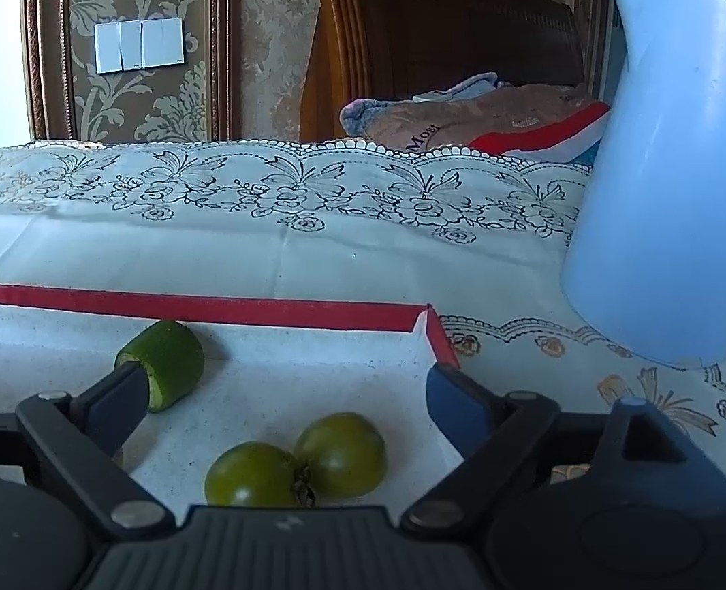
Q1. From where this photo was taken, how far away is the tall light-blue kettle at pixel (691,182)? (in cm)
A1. 24 cm

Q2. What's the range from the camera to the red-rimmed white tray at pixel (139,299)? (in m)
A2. 0.23 m

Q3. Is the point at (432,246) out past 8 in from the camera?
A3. Yes

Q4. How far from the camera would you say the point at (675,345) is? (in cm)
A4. 27 cm

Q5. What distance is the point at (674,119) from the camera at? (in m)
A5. 0.24 m

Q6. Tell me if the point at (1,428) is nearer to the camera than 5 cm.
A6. No

